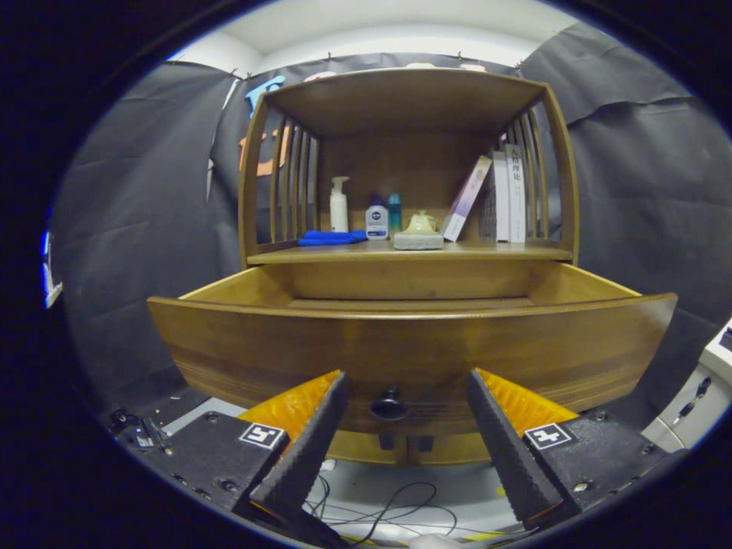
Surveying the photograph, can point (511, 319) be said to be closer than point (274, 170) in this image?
Yes

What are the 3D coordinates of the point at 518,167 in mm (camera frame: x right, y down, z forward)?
(328, -284, 420)

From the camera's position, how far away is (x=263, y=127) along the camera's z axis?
1.198 feet

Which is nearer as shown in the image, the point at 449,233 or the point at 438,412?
the point at 438,412

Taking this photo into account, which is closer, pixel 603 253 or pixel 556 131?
pixel 556 131

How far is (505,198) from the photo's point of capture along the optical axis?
44.8cm

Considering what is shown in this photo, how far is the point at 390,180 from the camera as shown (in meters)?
0.642

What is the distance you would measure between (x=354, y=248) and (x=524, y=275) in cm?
32.8

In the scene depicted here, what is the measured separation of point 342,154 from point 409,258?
0.511 metres

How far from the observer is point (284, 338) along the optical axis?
16.3cm

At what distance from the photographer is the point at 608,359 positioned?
0.385ft

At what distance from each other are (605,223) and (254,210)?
3.567 feet

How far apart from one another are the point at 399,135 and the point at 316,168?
0.264m

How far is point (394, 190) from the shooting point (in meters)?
0.647

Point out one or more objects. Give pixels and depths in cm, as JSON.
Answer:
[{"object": "blue cloth", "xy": [330, 239], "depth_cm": 55.9}, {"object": "bottle", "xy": [377, 221], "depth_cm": 64.1}, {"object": "pulled-out wooden drawer", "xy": [412, 351], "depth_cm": 14.7}, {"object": "books", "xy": [515, 195], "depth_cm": 43.7}]

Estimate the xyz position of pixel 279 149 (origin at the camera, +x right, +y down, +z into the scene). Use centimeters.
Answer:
(-20.6, -31.1, 44.8)

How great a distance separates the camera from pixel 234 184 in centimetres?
101.8

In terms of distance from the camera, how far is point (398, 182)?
64.0 centimetres
